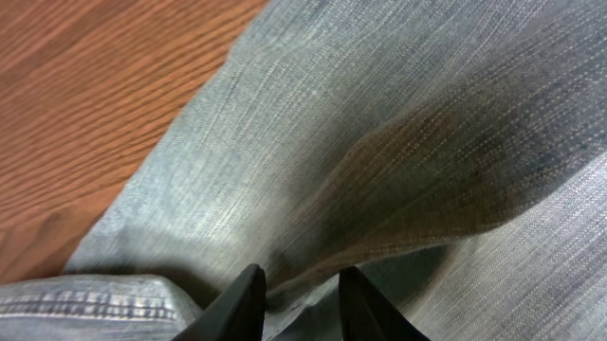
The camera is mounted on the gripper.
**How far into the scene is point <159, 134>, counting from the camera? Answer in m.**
0.162 m.

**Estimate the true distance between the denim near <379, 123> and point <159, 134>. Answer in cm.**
Somewhere around 11.3 cm.

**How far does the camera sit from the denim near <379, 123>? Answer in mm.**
Close to 125 mm.

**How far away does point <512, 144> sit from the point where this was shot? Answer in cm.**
Approximately 10.7 cm.

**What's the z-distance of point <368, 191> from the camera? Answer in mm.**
I'd estimate 126 mm.

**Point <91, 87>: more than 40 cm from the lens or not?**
no

